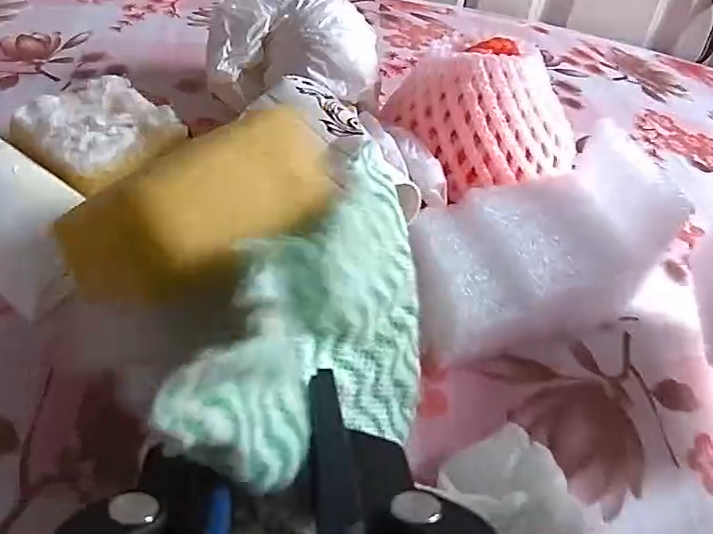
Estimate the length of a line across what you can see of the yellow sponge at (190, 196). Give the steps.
Physical span ≈ 2.7 cm
Edge pixels: (167, 152), (231, 272)
Apparent span = √((231 − 167)² + (272 − 152)²) = 136 px
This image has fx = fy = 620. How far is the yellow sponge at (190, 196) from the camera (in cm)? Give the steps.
Distance from the camera = focal length × physical span / apparent span = 620 × 2.7 / 136 = 12.3 cm
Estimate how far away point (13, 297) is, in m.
0.18
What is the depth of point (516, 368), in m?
0.20
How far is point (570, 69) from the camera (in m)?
0.40
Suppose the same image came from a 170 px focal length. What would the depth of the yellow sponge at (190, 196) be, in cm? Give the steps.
Distance from the camera = focal length × physical span / apparent span = 170 × 2.7 / 136 = 3.4 cm
